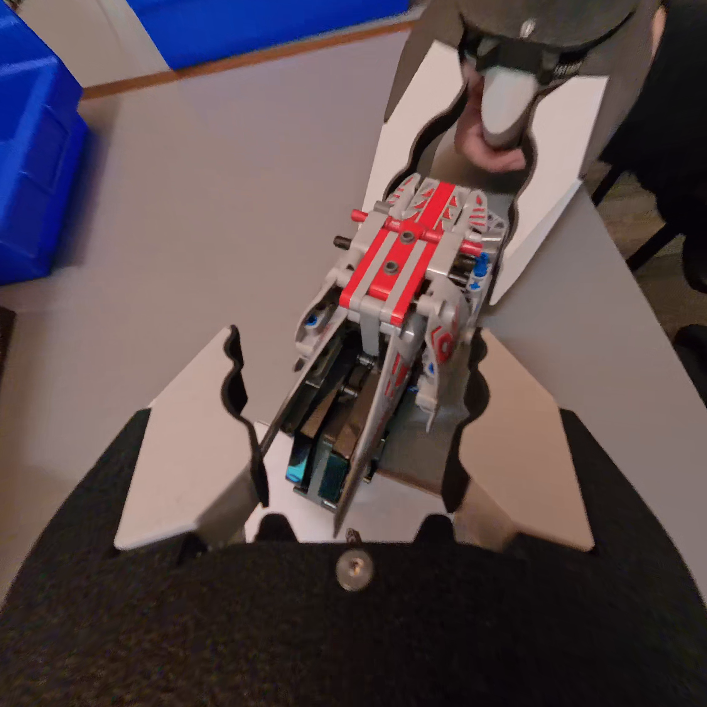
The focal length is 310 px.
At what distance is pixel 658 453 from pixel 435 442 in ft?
0.384

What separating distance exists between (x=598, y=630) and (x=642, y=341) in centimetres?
20.4

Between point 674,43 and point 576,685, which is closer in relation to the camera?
point 576,685

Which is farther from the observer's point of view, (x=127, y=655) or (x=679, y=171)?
(x=679, y=171)

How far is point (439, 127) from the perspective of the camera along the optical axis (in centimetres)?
16.3

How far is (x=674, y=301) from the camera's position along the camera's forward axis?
3.105ft

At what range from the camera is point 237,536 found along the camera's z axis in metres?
0.073

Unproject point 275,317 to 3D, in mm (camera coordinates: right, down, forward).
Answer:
(-55, -25, 222)

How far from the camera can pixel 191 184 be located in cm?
28.0

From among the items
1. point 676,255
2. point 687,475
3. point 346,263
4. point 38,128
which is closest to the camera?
point 346,263

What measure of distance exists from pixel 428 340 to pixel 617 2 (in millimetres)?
162

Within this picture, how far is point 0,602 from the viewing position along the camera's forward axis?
0.175 metres

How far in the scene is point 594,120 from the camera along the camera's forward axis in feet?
0.445

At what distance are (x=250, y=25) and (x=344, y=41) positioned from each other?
97 millimetres

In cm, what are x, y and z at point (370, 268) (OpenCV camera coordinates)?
(0.7, -3.2, 11.8)

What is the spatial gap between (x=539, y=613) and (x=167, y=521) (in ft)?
0.215

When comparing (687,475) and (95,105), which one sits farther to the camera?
(95,105)

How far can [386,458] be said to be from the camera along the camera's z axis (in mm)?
178

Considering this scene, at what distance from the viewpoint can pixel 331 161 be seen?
271mm

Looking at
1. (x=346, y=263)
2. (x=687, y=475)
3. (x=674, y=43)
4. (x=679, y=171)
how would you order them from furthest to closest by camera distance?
1. (x=679, y=171)
2. (x=674, y=43)
3. (x=687, y=475)
4. (x=346, y=263)

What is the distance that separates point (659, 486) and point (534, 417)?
0.143m

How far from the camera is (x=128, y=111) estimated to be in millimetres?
330

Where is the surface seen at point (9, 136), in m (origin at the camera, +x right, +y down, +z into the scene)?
(-0.352, -0.222, 0.326)
